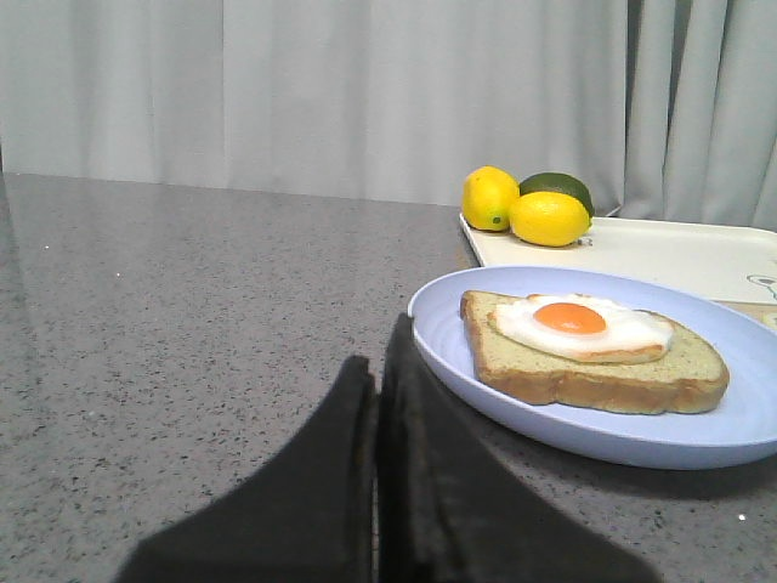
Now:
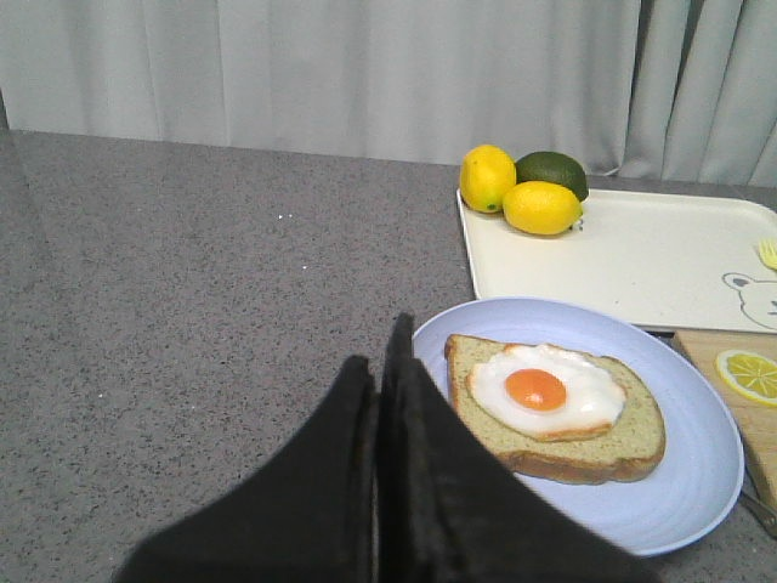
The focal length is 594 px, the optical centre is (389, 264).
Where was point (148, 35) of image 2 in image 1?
[153, 75]
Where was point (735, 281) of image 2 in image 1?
[761, 280]
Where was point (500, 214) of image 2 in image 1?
[506, 230]
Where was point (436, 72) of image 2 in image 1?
[433, 110]
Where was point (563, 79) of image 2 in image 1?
[558, 117]
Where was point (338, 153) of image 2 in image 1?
[336, 195]
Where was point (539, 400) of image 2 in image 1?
[576, 326]
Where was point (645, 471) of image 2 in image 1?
[711, 397]
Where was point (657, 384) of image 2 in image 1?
[703, 337]
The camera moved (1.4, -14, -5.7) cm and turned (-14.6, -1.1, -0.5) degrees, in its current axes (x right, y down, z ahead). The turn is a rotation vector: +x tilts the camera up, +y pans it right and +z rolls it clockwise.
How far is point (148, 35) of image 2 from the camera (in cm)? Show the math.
Same point in image 1: (153, 75)
Lens distortion: small
With the camera's turn undone = (153, 75) rotated by (14.6, 1.1, 0.5) degrees = (140, -111)
Shift in y = -111 - 35 = -146 px
Pixels from centre = -111 - 264 = -375 px
Depth = (focal length · move down - pixels from centre · move ahead) / shift = (594 · (-14) - (-375) · (-5.7)) / (-146) = (-8316 - 2137.5) / (-146) = -10453.5 / (-146) = 71.6 cm
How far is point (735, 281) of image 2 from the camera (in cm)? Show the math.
Same point in image 1: (761, 280)
Lens distortion: small
With the camera's turn undone = (761, 280) rotated by (14.6, 1.1, 0.5) degrees = (787, 129)
Shift in y = 129 - 281 = -152 px
Pixels from centre = 129 - 264 = -135 px
Depth = (focal length · move down - pixels from centre · move ahead) / shift = (594 · (-14) - (-135) · (-5.7)) / (-152) = (-8316 - 769.5) / (-152) = -9085.5 / (-152) = 59.8 cm
